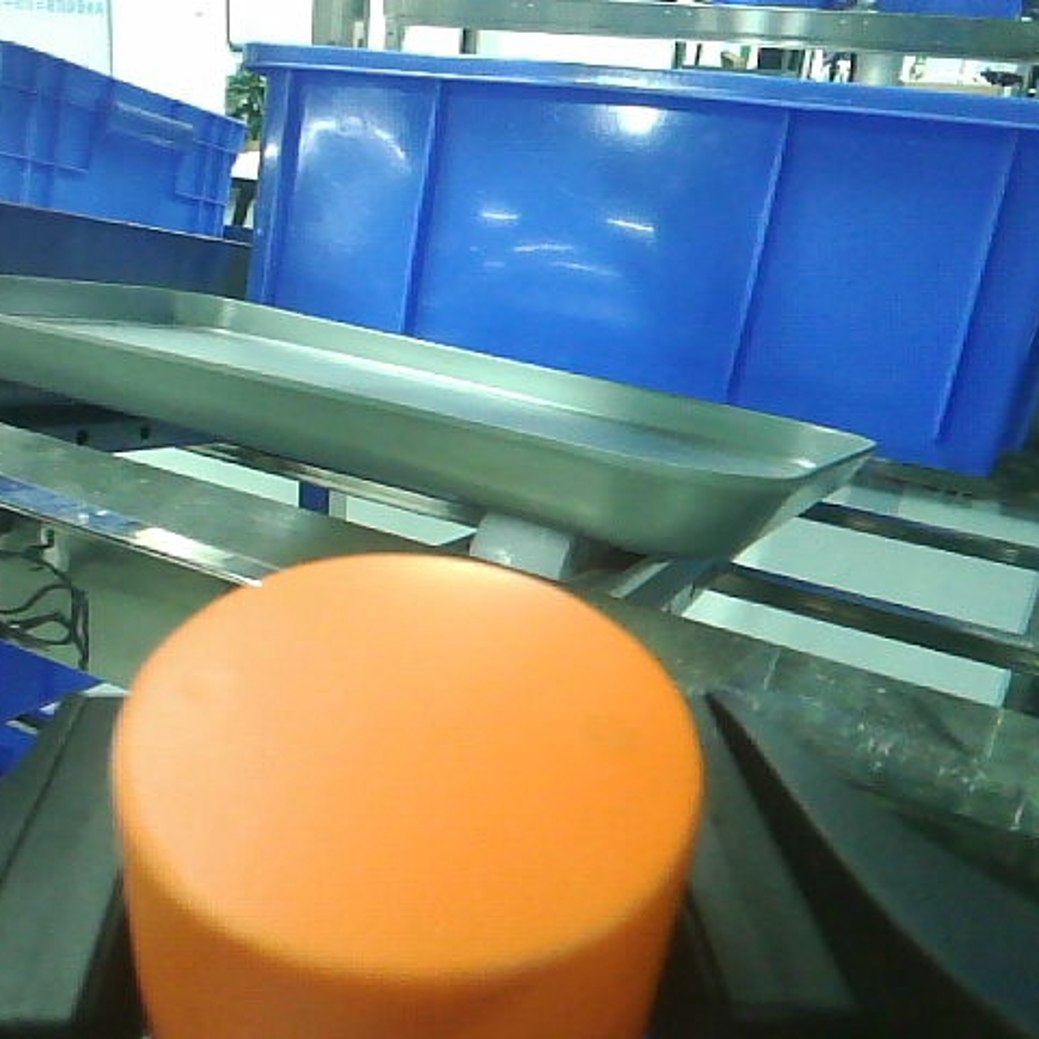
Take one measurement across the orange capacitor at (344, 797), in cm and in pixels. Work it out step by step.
Physical size ≈ 4.1 cm
Endpoints: (115, 797), (700, 797)
Size in the image = 700 − 115 = 585 px
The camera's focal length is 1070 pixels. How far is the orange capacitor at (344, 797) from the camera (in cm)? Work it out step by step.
Distance from the camera = focal length × physical size / size in the image = 1070 × 4.1 / 585 = 7.5 cm
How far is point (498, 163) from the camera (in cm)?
60.5
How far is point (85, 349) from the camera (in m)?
0.298
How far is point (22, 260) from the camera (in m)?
0.674
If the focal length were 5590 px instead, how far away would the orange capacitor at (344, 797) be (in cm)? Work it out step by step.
Distance from the camera = focal length × physical size / size in the image = 5590 × 4.1 / 585 = 39.2 cm
